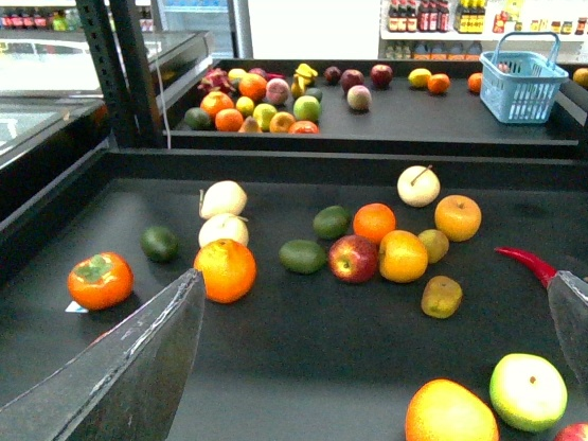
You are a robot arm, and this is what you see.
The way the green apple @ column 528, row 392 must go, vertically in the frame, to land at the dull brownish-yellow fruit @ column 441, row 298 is up.
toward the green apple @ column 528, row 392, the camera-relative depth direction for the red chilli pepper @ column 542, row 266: closer
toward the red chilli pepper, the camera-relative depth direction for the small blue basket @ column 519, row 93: closer
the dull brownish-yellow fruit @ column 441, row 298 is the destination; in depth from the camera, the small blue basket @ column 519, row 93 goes closer
